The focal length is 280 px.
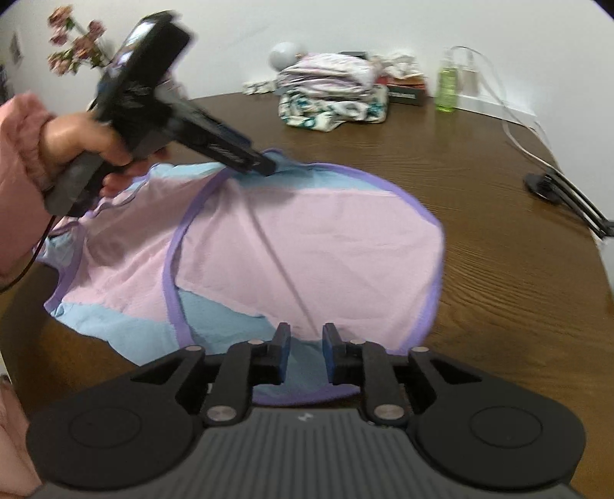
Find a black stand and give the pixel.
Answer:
(568,195)

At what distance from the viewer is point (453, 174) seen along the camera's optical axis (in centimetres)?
28.6

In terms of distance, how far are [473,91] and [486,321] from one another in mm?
482

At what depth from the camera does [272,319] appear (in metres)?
0.189

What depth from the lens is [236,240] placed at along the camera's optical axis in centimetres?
24.7

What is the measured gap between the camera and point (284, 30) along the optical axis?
528 mm

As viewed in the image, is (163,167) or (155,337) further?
(163,167)

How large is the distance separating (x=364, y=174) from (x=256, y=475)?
0.284 metres

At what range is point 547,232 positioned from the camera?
8.24 inches

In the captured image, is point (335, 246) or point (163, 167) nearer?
point (335, 246)

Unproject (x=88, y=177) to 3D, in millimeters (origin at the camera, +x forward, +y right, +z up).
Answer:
(185, -185, 67)

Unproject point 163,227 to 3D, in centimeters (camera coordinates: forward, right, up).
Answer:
(27.7, -15.1, 3.1)

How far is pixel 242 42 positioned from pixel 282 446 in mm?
821

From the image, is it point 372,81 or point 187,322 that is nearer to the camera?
point 187,322

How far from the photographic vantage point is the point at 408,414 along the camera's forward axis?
0.178 feet

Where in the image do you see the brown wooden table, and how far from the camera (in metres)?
(499, 214), 0.233 metres

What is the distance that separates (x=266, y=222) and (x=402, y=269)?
0.126 metres

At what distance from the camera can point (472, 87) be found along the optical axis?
0.411m

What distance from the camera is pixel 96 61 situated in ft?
2.056
